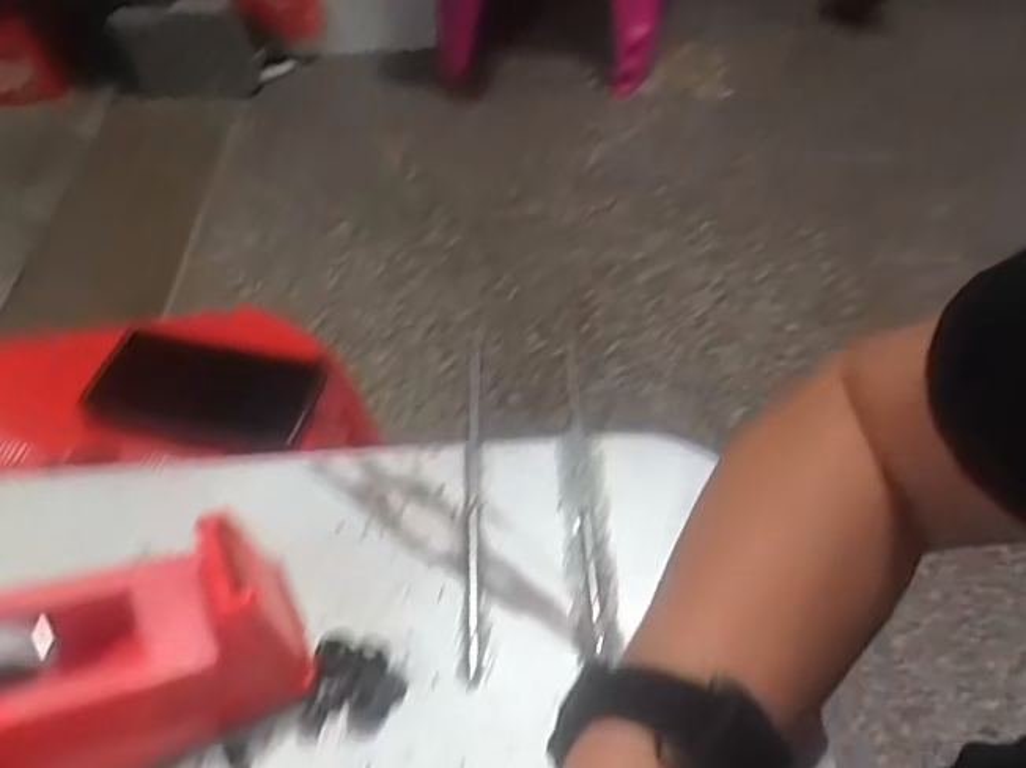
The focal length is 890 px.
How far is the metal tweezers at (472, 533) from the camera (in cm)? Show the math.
Opposite edges: (474, 338), (472, 685)
Actual size across the view ≈ 15.9 cm
Apparent size = √((474 - 472)² + (685 - 338)²) = 347 px
Depth = focal length · actual size / apparent size = 890 · 15.9 / 347 = 40.8 cm
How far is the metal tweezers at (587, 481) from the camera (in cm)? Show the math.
Opposite edges: (567, 344), (601, 661)
Actual size across the view ≈ 14.6 cm
Apparent size = √((601 - 567)² + (661 - 344)²) = 319 px
Depth = focal length · actual size / apparent size = 890 · 14.6 / 319 = 40.7 cm
